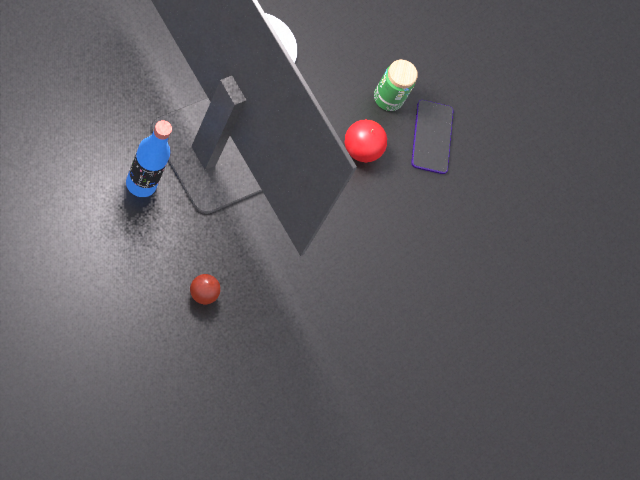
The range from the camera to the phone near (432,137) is 406 cm.
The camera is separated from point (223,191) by 389 cm.
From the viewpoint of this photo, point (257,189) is 391 cm away.
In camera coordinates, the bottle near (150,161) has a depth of 372 cm.
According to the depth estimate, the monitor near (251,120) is 369 cm from the camera.
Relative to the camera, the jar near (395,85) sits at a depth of 398 cm.
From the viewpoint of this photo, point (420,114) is 408 cm away.
